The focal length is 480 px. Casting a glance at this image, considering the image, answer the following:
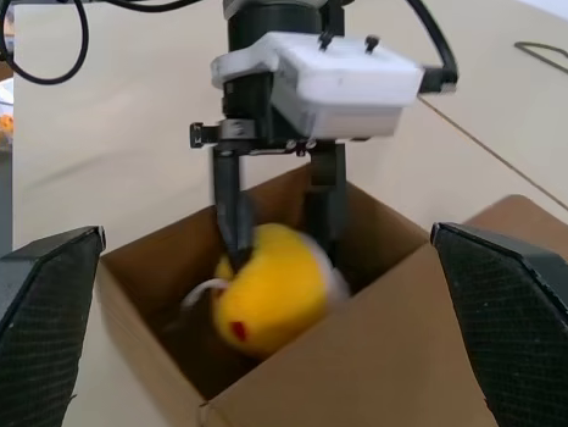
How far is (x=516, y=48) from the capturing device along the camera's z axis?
0.671 meters

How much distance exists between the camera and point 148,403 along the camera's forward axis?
23.5 centimetres

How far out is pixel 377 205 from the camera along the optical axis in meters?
0.268

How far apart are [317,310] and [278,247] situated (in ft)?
0.118

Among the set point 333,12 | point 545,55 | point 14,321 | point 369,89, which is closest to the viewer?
point 14,321

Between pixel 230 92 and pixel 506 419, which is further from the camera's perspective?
pixel 230 92

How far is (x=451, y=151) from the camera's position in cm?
44.9

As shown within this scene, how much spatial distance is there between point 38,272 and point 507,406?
76 millimetres

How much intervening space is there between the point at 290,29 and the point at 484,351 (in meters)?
0.177

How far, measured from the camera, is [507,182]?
41.8cm

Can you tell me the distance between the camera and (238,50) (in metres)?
0.225

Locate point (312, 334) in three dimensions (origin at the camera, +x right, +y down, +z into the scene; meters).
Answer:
(0.011, 0.047, 0.189)

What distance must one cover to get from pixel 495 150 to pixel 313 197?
278mm

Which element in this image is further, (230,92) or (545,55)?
(545,55)

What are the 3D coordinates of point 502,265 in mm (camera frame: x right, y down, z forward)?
(35, 8, 80)

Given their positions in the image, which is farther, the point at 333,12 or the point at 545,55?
the point at 545,55

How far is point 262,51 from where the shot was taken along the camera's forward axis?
20.5 cm

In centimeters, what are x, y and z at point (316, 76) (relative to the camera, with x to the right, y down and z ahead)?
(1.1, -4.8, 16.8)

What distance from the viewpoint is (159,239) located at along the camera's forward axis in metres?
0.241

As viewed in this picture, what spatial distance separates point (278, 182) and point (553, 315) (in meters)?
0.213

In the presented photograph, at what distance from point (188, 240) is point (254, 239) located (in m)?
0.039

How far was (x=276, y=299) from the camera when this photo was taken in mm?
215

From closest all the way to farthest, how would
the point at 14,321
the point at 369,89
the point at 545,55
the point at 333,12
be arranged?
the point at 14,321 → the point at 369,89 → the point at 333,12 → the point at 545,55
